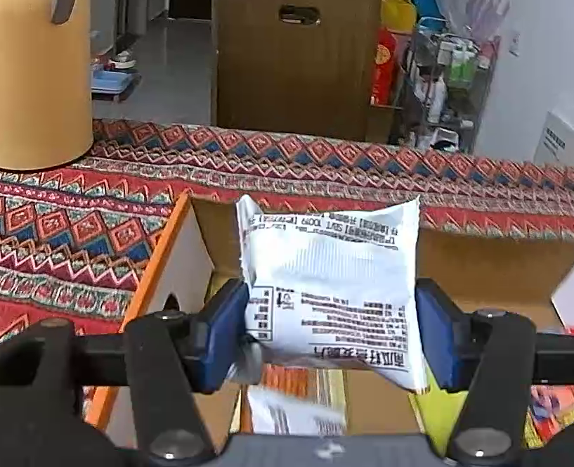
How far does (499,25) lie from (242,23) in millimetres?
1314

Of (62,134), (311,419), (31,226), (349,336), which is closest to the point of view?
(349,336)

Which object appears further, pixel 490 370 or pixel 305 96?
pixel 305 96

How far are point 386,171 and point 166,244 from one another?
0.348 meters

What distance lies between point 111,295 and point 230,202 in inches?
4.53

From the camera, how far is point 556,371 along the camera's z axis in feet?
0.304

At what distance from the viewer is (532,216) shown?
0.554 m

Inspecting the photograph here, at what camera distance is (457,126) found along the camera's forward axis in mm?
2117

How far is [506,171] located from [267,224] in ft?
1.877

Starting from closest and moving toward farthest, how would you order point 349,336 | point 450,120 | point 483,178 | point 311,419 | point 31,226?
point 349,336
point 311,419
point 31,226
point 483,178
point 450,120

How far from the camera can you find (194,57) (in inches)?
137.82

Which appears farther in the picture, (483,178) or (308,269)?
(483,178)

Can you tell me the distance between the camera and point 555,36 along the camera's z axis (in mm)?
1445

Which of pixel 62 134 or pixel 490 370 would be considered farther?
pixel 62 134

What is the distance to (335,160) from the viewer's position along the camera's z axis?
1.997ft

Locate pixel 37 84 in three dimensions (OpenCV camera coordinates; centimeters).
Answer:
(-25.2, -14.0, 46.7)

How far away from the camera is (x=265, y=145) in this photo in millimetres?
619

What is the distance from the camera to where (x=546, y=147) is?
4.865 ft

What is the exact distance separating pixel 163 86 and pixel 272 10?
79.68 inches

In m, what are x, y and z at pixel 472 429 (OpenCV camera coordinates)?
(0.025, 0.028, 0.066)

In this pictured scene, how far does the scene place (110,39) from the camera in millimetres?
3225

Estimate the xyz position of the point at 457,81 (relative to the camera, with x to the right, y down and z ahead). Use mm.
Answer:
(652, -575, 1873)

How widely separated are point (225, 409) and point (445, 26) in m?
2.543
